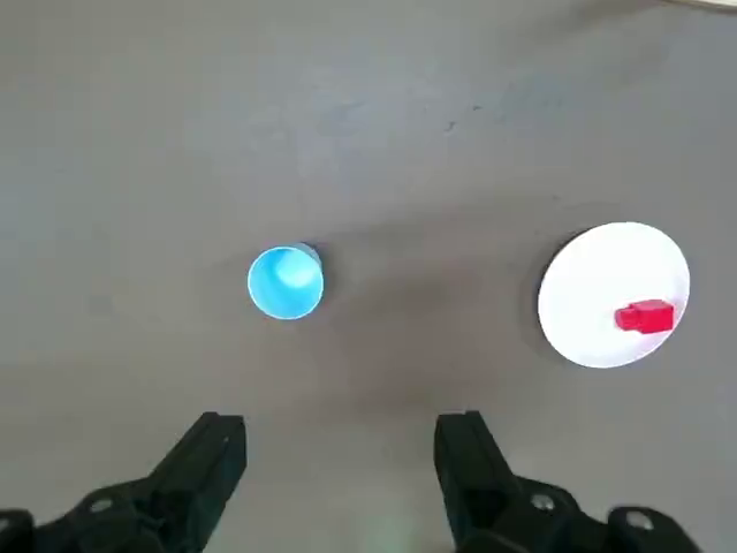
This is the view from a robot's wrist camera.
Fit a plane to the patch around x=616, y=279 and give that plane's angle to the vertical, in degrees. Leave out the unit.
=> 90
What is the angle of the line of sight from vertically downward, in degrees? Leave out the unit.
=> 15
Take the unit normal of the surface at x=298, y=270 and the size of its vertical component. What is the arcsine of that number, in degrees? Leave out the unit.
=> 88
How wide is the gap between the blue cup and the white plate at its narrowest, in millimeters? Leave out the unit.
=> 257
